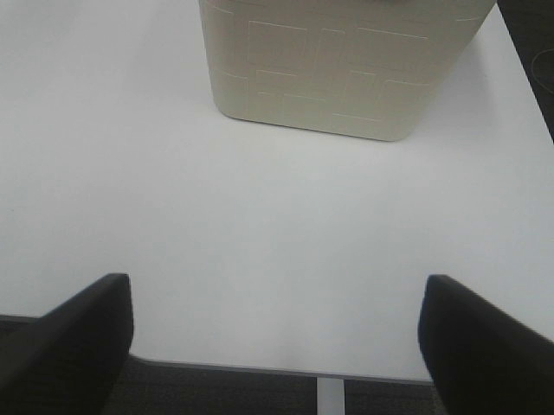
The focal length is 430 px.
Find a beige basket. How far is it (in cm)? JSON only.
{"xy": [346, 78], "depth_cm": 38.4}
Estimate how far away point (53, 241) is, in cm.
37.3
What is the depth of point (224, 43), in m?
0.369
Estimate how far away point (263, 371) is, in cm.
33.4
